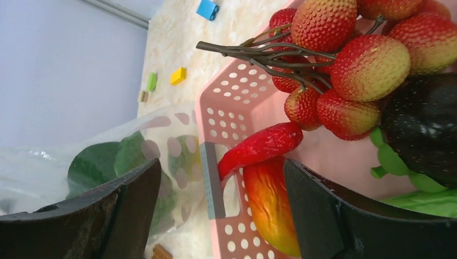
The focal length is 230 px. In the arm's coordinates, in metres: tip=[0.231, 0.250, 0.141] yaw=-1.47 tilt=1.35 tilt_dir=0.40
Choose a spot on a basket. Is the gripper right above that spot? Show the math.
Basket: pixel (240, 100)
Going straight down, the gripper lands at: (327, 179)
Gap right in the image ≈ -0.080 m
Gap up in the image ≈ 0.104 m
Image right, in the arm's axes = (cos(yaw), sin(yaw)) = (cos(-1.47), sin(-1.47)) = (0.101, -0.995)
Image up, in the arm's axes = (-sin(yaw), cos(yaw)) = (0.995, 0.101)
Move = gap right × image right + gap up × image up = -0.080 × (0.101, -0.995) + 0.104 × (0.995, 0.101) = (0.095, 0.090) m
Target = tip + move = (0.231, 0.250) + (0.095, 0.090) = (0.326, 0.340) m
Distance to move = √(0.095² + 0.090²) = 0.131 m
Lined up (within 0.02 m)? 0.131 ≥ 0.02, so no
